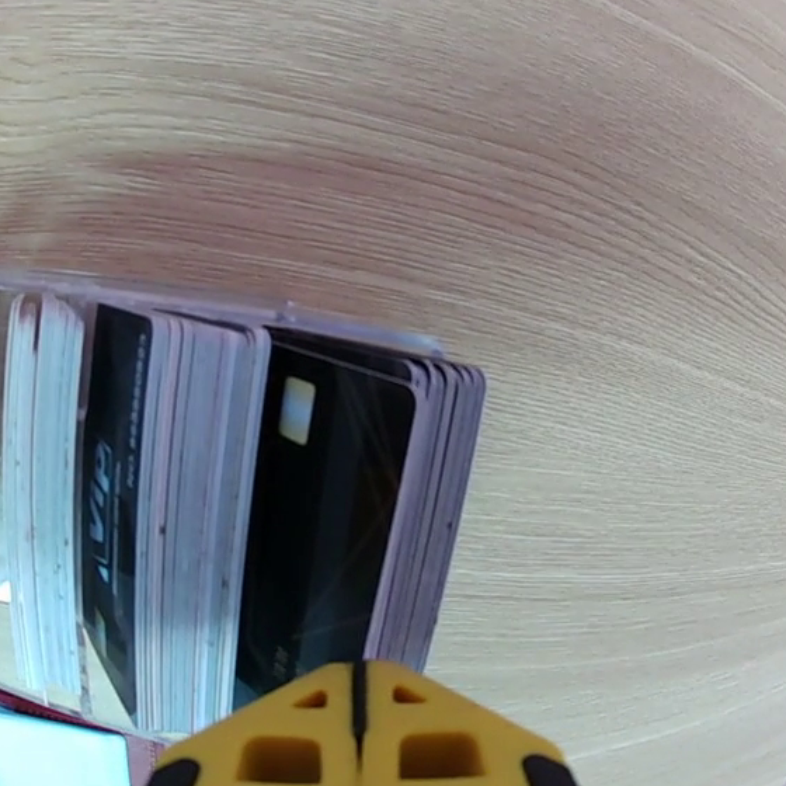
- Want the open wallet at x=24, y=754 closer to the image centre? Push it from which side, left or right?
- left
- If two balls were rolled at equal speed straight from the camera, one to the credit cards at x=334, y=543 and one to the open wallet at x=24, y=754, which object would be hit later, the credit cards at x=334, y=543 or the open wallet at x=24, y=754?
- the open wallet
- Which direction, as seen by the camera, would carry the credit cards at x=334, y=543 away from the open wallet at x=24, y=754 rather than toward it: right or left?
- right
